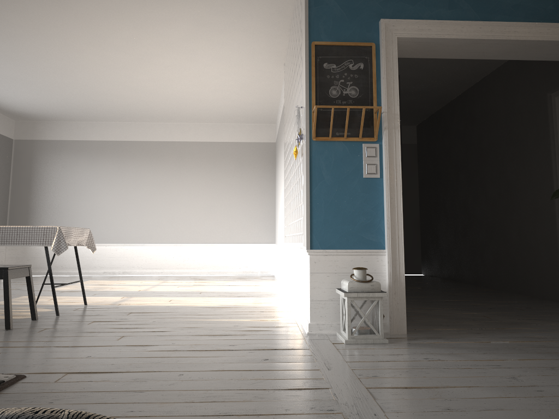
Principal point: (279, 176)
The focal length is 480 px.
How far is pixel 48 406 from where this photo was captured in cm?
193

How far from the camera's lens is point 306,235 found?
3.52m

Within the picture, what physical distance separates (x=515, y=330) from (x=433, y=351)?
3.44 ft

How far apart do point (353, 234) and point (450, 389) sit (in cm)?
149

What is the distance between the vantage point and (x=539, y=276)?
5.58m

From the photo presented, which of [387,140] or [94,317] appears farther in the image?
[94,317]

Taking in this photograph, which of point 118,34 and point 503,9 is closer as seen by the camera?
point 503,9

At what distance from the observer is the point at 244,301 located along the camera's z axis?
523 centimetres

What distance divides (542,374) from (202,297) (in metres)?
3.93

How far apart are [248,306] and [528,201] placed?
359 cm

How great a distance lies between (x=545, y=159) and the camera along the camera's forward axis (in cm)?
547

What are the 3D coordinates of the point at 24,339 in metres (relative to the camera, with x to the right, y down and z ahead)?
(-1.71, 1.09, 3.24)

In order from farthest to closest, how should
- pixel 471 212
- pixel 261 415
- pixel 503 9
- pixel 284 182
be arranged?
pixel 471 212, pixel 284 182, pixel 503 9, pixel 261 415

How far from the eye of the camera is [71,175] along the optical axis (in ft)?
31.0

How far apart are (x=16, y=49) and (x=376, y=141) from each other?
4.79 meters

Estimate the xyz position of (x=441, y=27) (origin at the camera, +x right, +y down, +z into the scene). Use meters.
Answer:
(1.27, -1.17, 3.76)

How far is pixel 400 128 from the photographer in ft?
12.0

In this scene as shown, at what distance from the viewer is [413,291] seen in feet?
20.7

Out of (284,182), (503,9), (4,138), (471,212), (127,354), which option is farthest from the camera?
(4,138)

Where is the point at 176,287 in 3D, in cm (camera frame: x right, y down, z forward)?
(-145, 157, 679)

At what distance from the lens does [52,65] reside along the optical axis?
21.4 ft

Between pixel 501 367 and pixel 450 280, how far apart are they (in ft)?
19.1

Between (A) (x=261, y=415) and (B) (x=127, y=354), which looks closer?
(A) (x=261, y=415)
